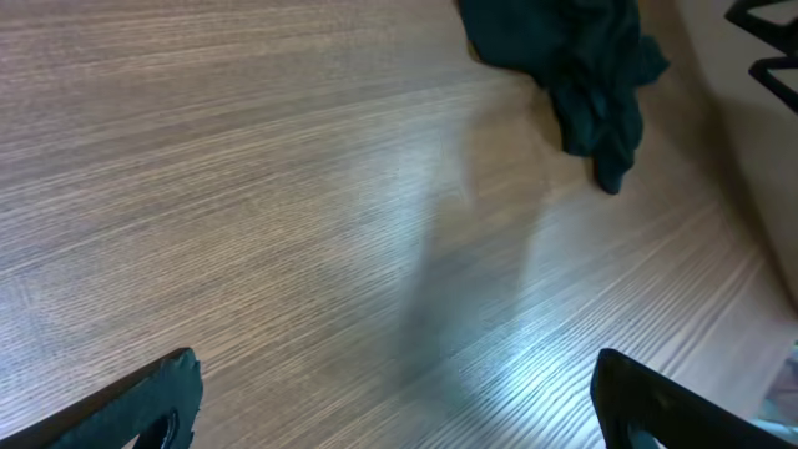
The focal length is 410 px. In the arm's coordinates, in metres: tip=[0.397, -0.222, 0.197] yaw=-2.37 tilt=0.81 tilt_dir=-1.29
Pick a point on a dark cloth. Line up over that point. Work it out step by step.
Dark cloth: pixel (569, 41)
Where the gripper would land: (260, 335)
Error right in the image ≈ 0.280 m
Error up in the image ≈ 0.302 m
Image right, in the arm's axes = (cos(yaw), sin(yaw)) = (cos(-2.37), sin(-2.37)) = (-0.717, -0.697)
Image up, in the arm's axes = (-sin(yaw), cos(yaw)) = (0.697, -0.717)
Move = error right * image right + error up * image up = 0.280 * (-0.717, -0.697) + 0.302 * (0.697, -0.717) = (0.010, -0.412) m
Target = tip + move = (0.397, -0.222) + (0.010, -0.412) = (0.407, -0.634) m
Length of the move = sqrt(0.010^2 + (-0.412)^2) = 0.412 m
Already lined up (within 0.02 m)? 0.412 >= 0.02, so no
